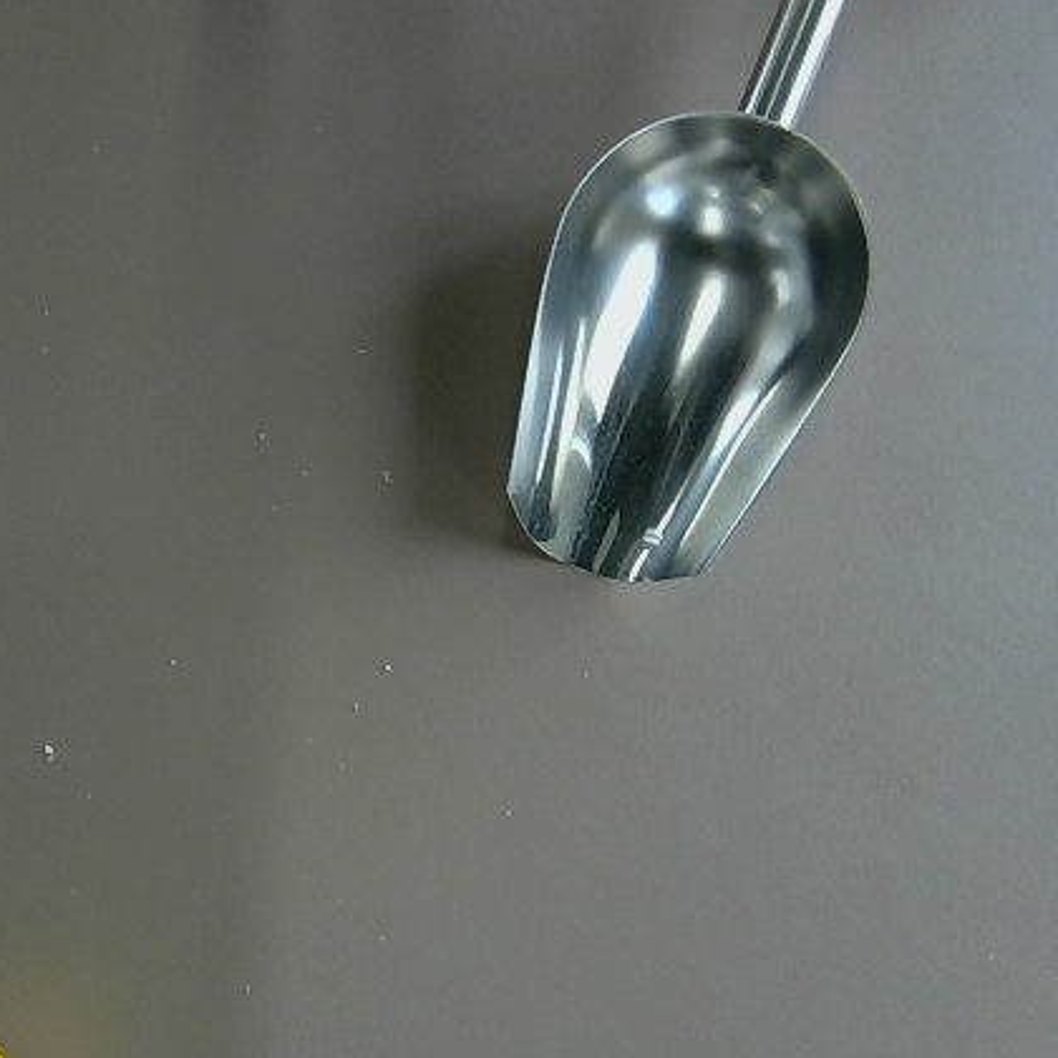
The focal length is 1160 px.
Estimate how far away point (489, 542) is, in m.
0.391
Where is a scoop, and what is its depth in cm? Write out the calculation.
Location: (711, 255)
Opposite edges: (573, 196), (868, 262)
Size in the image = √((868 − 573)² + (262 − 196)²) = 302 px
True size ≈ 9.4 cm
Depth = focal length × true size ÷ size in the image = 1160 × 9.4 ÷ 302 = 36.1 cm
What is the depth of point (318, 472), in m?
0.391
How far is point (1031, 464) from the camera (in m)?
0.399
